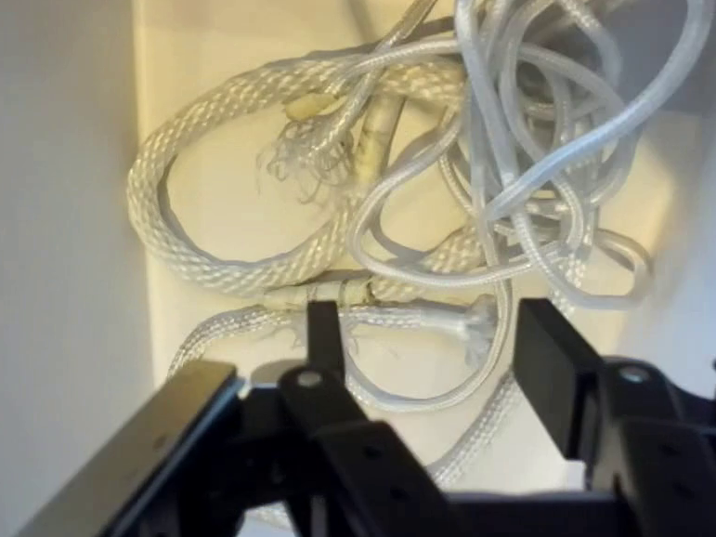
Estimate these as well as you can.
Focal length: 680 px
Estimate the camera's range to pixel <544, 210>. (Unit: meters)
0.310 m.

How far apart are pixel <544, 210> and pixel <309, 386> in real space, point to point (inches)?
8.3 in.

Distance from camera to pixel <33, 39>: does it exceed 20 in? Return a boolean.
False

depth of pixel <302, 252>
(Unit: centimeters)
37.4 cm.

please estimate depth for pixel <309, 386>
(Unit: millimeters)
127 mm.

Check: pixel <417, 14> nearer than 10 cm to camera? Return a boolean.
False

